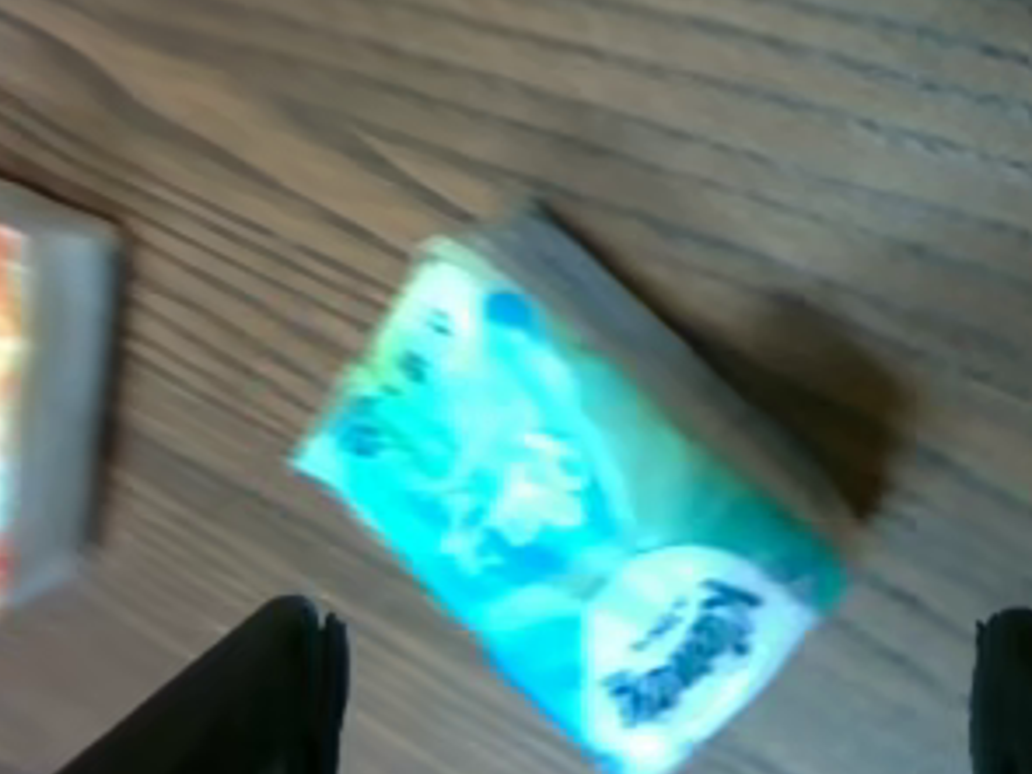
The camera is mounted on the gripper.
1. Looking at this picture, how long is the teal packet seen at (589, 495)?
~73 millimeters
